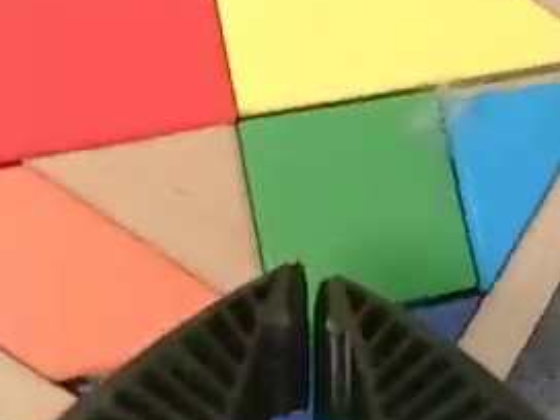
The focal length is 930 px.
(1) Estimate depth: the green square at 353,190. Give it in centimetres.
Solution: approx. 16.9 centimeters
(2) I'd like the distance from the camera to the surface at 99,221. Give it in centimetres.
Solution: approx. 16.2 centimeters
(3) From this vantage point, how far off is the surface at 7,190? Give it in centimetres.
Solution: approx. 16.2 centimeters
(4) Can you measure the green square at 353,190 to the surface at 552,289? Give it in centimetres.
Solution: approx. 4.1 centimeters
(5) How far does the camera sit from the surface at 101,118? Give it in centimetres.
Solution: approx. 16.5 centimeters
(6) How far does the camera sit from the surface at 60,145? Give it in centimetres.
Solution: approx. 16.3 centimeters
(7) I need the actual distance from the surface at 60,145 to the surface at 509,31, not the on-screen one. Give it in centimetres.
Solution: approx. 8.5 centimeters
